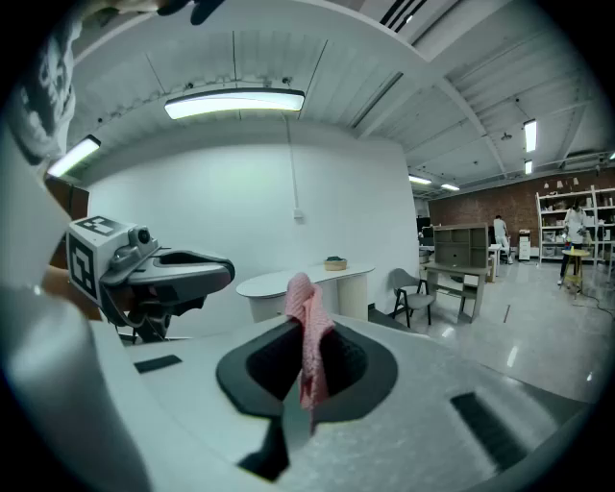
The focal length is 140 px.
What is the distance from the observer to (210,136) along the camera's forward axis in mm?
1270

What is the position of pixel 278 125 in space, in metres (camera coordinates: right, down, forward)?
(-0.385, -1.442, 1.480)

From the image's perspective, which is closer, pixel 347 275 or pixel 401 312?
pixel 347 275

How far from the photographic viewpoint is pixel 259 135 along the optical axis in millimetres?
1427

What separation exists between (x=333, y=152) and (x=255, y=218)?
50.70 inches

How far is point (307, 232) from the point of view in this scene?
62.21 inches

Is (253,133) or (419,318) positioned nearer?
(253,133)

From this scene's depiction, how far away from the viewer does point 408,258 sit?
2.024 m

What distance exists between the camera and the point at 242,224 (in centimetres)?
139.8

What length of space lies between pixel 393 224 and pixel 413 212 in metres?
0.566

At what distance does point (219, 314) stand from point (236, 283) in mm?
393

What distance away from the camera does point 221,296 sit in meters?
1.292

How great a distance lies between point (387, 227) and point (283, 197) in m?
1.457

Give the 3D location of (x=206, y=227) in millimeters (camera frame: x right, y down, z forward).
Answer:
(-1058, -152, 1295)

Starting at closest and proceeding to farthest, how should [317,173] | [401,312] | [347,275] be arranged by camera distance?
[347,275] < [317,173] < [401,312]

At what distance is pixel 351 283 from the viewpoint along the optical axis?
1214 mm

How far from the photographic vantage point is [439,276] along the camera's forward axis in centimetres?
302.7

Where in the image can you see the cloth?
(305, 335)
